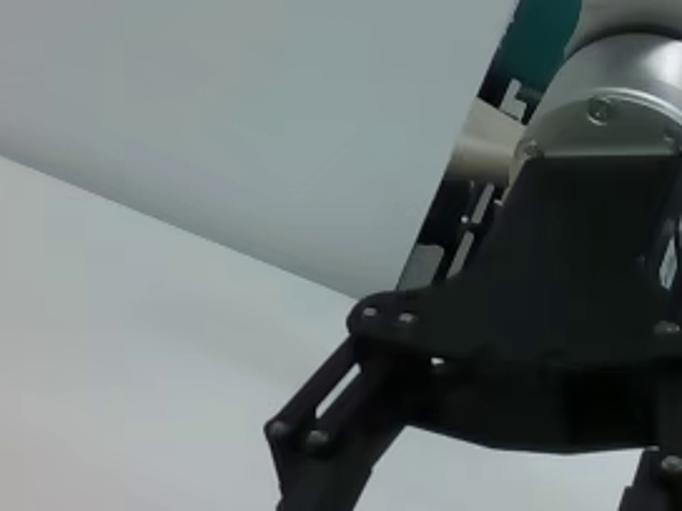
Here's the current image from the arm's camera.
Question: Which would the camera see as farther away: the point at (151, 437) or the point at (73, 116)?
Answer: point at (73, 116)

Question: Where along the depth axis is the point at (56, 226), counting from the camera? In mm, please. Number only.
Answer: 737

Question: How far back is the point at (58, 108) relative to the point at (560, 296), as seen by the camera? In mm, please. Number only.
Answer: 418

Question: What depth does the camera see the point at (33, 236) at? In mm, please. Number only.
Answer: 715

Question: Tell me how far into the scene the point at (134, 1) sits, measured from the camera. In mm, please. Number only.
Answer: 803

